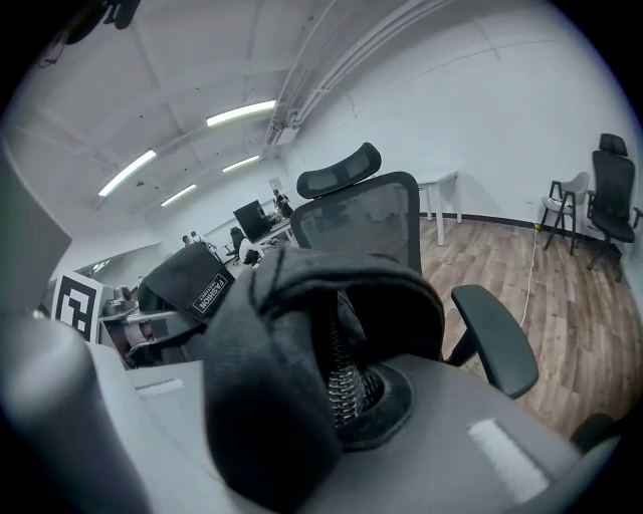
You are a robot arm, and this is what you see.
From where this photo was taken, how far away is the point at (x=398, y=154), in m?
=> About 2.09 metres.
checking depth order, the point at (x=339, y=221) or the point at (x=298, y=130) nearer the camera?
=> The point at (x=339, y=221).
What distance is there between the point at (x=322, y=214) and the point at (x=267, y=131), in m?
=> About 4.22 metres.
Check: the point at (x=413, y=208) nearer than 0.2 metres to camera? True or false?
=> False.
